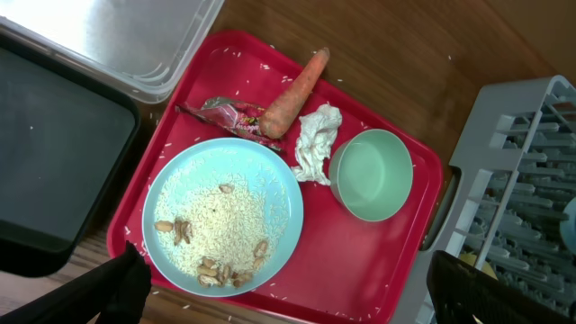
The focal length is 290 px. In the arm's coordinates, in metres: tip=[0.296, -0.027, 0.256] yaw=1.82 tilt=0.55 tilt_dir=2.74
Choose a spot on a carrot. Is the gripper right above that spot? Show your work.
Carrot: at (296, 93)
Spot straight below the gripper: (208, 186)
Gap right in the image ~ 0.098 m
Gap up in the image ~ 0.109 m
Image right, in the arm's axes = (cos(yaw), sin(yaw)) = (cos(1.82), sin(1.82)) = (-0.247, 0.969)
Image up, in the arm's axes = (-sin(yaw), cos(yaw)) = (-0.969, -0.247)
Move = gap right * image right + gap up * image up = 0.098 * (-0.247, 0.969) + 0.109 * (-0.969, -0.247) = (-0.130, 0.068) m
Target = tip + move = (0.296, -0.027) + (-0.130, 0.068) = (0.166, 0.041) m
Length of the move = sqrt((-0.130)**2 + 0.068**2) = 0.147 m
Lined up (within 0.02 m)? 0.147 >= 0.02, so no
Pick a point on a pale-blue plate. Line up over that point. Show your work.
Pale-blue plate: at (226, 216)
Spot straight below the gripper: (208, 186)
Gap right in the image ~ 0.020 m
Gap up in the image ~ -0.037 m
Image right, in the arm's axes = (cos(yaw), sin(yaw)) = (cos(1.82), sin(1.82)) = (-0.247, 0.969)
Image up, in the arm's axes = (-sin(yaw), cos(yaw)) = (-0.969, -0.247)
Move = gap right * image right + gap up * image up = 0.020 * (-0.247, 0.969) + (-0.037) * (-0.969, -0.247) = (0.031, 0.029) m
Target = tip + move = (0.296, -0.027) + (0.031, 0.029) = (0.327, 0.002) m
Length of the move = sqrt(0.031**2 + 0.029**2) = 0.042 m
Lined up before the move (within 0.02 m)? 0.042 >= 0.02, so no
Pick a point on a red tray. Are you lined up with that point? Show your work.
Red tray: at (360, 271)
Spot straight below the gripper: (208, 186)
Gap right in the image ~ 0.217 m
Gap up in the image ~ -0.133 m
Image right, in the arm's axes = (cos(yaw), sin(yaw)) = (cos(1.82), sin(1.82)) = (-0.247, 0.969)
Image up, in the arm's axes = (-sin(yaw), cos(yaw)) = (-0.969, -0.247)
Move = gap right * image right + gap up * image up = 0.217 * (-0.247, 0.969) + (-0.133) * (-0.969, -0.247) = (0.075, 0.243) m
Target = tip + move = (0.296, -0.027) + (0.075, 0.243) = (0.371, 0.216) m
Length of the move = sqrt(0.075**2 + 0.243**2) = 0.254 m
Lined up (within 0.02 m)? 0.254 >= 0.02, so no
